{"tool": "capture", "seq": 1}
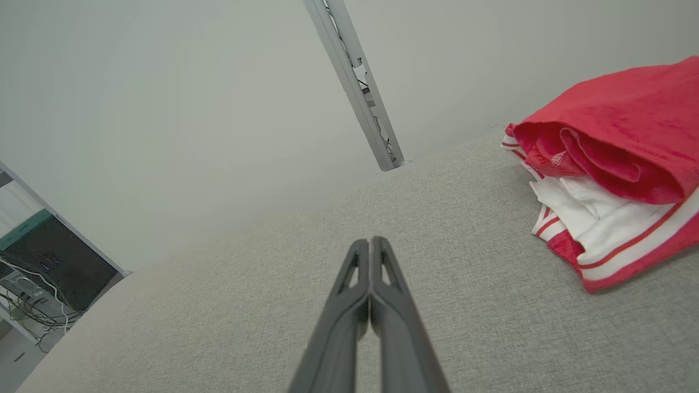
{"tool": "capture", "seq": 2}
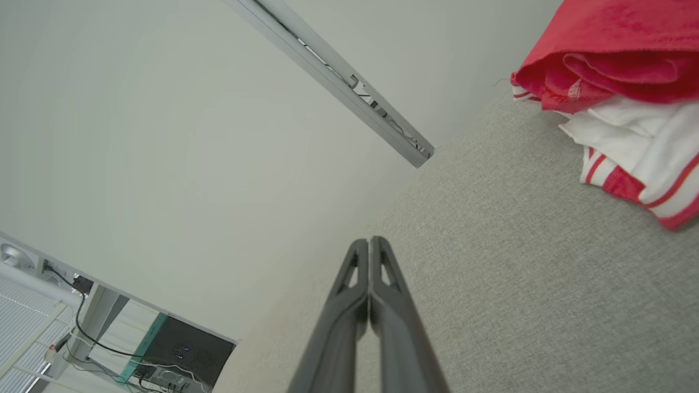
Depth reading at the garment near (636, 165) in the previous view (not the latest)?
18.0 cm
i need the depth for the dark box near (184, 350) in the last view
183.3 cm
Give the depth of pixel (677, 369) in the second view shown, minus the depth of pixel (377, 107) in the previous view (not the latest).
-62.2 cm
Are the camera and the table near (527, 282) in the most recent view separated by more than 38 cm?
no
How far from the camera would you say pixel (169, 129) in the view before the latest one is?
80.2 cm
